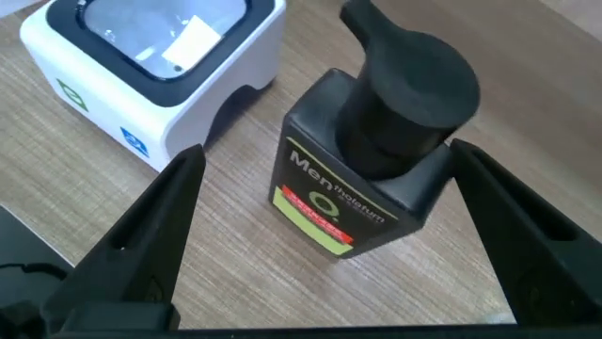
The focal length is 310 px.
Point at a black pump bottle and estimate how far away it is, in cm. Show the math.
Location: (362, 174)
Opposite edges: (299, 100), (448, 179)
Span in pixels = sqrt((448 - 299)**2 + (179 - 100)**2) = 169 px
Real span ~ 6.6 cm
Depth = focal length * real span / span in pixels = 310 * 6.6 / 169 = 12.1 cm
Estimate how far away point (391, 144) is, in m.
0.093
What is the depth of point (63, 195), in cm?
18.2
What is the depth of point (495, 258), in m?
0.092
